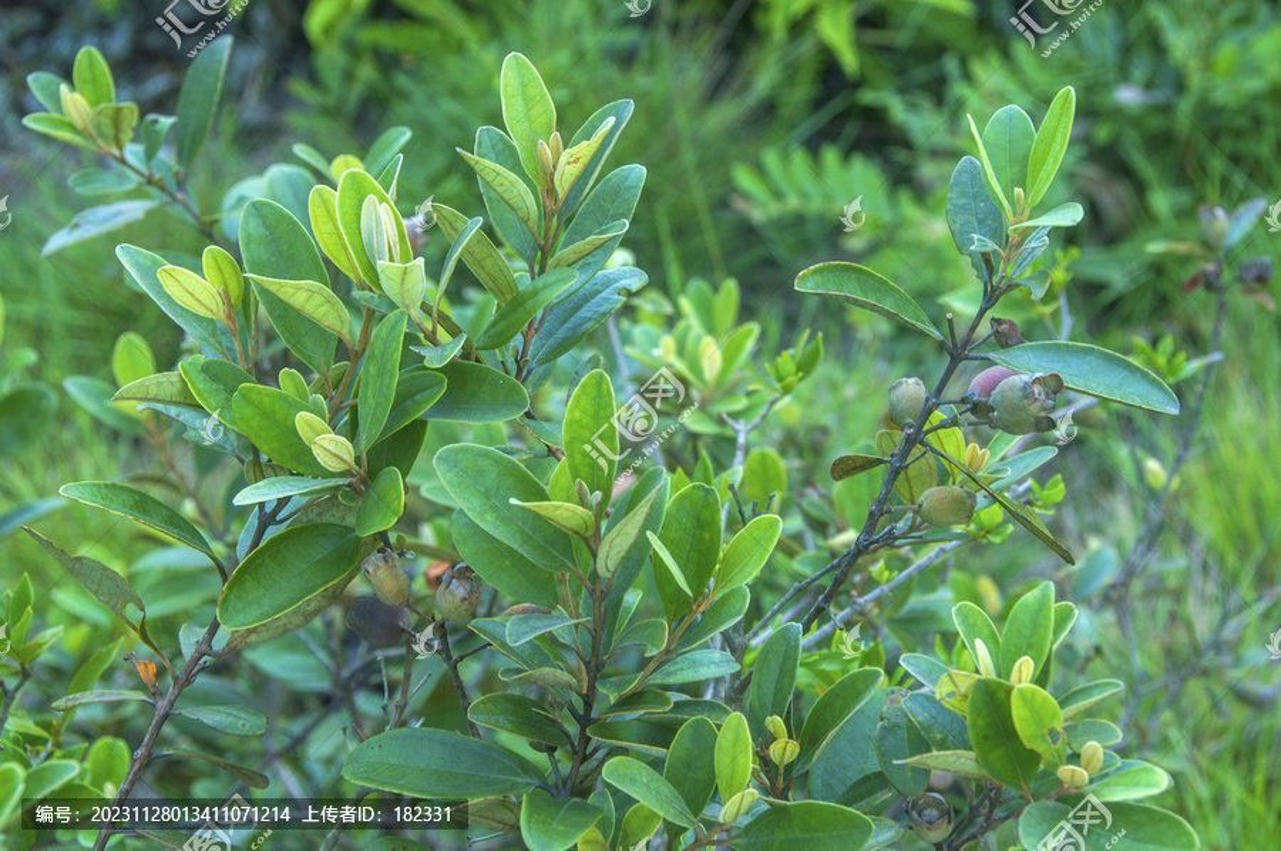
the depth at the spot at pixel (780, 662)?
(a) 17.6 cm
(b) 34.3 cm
b
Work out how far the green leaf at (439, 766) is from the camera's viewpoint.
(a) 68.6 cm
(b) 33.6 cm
b
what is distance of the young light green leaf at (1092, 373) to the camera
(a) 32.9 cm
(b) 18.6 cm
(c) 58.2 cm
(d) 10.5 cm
a
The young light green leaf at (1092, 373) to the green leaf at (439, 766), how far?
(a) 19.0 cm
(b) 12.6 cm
a
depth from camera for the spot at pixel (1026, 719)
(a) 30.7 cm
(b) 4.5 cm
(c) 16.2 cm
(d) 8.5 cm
a
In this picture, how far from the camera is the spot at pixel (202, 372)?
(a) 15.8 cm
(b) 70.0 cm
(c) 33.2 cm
c
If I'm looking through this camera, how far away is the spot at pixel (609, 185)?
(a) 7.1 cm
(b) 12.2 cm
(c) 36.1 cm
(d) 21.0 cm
c
